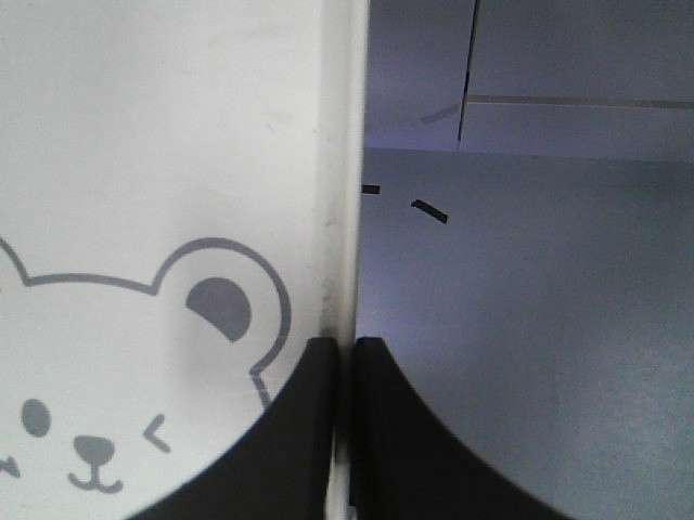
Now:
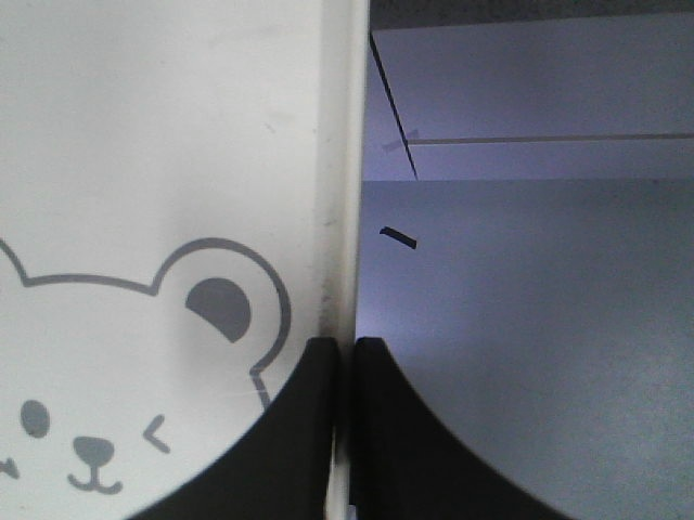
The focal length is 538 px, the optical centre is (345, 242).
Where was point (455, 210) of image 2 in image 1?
[490, 186]
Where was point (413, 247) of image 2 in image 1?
[444, 222]
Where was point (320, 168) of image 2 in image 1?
moved
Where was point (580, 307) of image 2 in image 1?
[610, 290]
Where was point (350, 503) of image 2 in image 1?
moved
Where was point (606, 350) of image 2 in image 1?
[633, 335]
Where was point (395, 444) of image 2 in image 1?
on the gripper
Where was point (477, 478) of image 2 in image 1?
on the gripper
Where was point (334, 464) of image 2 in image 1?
on the gripper
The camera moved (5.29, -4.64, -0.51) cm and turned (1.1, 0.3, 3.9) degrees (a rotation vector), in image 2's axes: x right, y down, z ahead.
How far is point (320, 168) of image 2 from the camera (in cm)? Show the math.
In image 1: it moved, so can't triangulate
Estimated depth: about 13.9 cm
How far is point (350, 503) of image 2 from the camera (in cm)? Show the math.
In image 1: it moved, so can't triangulate
Estimated depth: about 11.9 cm
